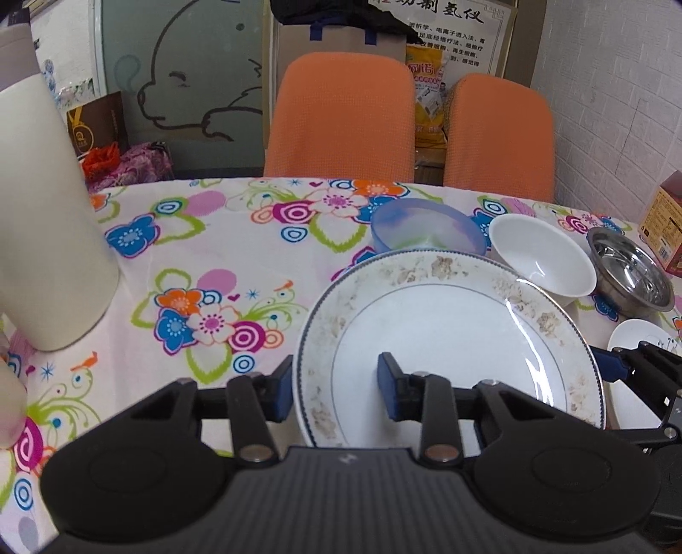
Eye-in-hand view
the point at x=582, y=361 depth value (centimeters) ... 15
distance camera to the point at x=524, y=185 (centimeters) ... 81
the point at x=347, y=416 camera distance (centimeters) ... 14
